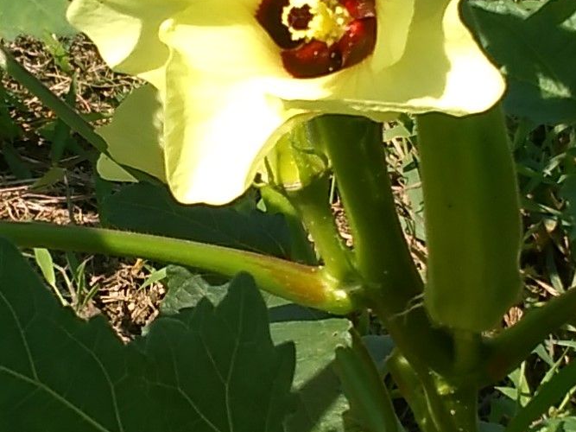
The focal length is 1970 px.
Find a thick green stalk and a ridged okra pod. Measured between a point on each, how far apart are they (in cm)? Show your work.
Thick green stalk: at (397, 286), depth: about 58.9 cm
Ridged okra pod: at (469, 219), depth: about 55.1 cm
Gap across the image: about 3.0 cm
Depth gap = 58.9 - 55.1 = 3.8 cm
Distance = sqrt(gap across the image^2 + depth gap^2) = sqrt(3.0^2 + 3.8^2) = 4.8 cm
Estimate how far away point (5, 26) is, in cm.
67.0
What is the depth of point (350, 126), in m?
0.554
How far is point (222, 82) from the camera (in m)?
0.488
